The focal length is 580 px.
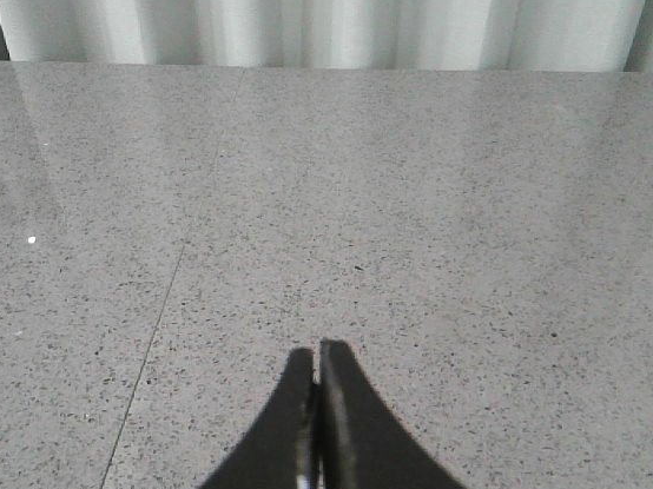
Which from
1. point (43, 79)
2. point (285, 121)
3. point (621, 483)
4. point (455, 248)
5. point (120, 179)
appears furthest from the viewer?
point (43, 79)

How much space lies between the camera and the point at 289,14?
0.661m

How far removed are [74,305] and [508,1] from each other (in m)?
0.547

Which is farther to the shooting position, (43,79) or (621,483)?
(43,79)

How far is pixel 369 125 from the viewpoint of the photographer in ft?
1.848

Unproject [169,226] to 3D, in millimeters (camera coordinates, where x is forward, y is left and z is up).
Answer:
(428, 117, 13)

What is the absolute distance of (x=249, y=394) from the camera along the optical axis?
12.35 inches

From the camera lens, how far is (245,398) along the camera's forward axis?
312 mm

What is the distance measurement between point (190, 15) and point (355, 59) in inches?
7.92

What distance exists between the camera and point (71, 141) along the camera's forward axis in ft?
1.731

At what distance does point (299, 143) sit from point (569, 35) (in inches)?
13.91

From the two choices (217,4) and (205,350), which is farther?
(217,4)

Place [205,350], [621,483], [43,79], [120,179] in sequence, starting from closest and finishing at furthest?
[621,483] → [205,350] → [120,179] → [43,79]

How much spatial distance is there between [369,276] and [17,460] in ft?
0.736

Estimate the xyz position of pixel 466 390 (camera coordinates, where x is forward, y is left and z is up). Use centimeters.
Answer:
(32.0, -7.5, -7.9)

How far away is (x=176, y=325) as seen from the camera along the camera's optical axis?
351 mm

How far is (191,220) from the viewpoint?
1.429 feet

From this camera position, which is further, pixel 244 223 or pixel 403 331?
pixel 244 223

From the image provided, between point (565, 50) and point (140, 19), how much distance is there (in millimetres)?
482

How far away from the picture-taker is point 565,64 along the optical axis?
0.680 meters

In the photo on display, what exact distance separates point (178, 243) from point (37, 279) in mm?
94

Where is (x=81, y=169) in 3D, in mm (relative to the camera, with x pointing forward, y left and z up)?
(491, 209, 64)

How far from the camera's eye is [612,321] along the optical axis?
1.196ft
